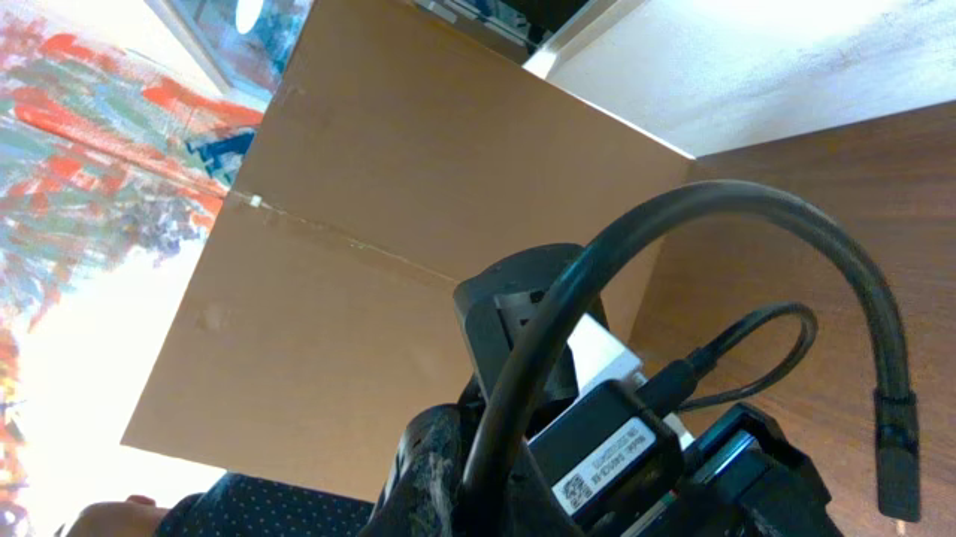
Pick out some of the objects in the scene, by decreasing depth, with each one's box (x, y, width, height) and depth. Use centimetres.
1. colorful abstract painting: [0, 3, 261, 533]; 227.1 cm
2. brown cardboard sheet: [124, 0, 565, 498]; 81.7 cm

